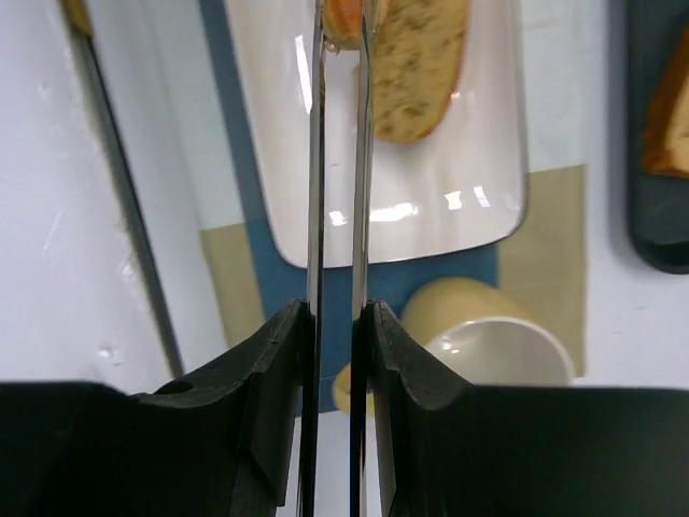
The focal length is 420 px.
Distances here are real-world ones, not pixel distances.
[INFO] dist the spot at column 85, row 103 to the spot at column 543, row 285: 31.7 cm
[INFO] depth reading for the yellow cup: 26.2 cm
[INFO] camera-to-spot at column 285, row 172 distance: 25.5 cm
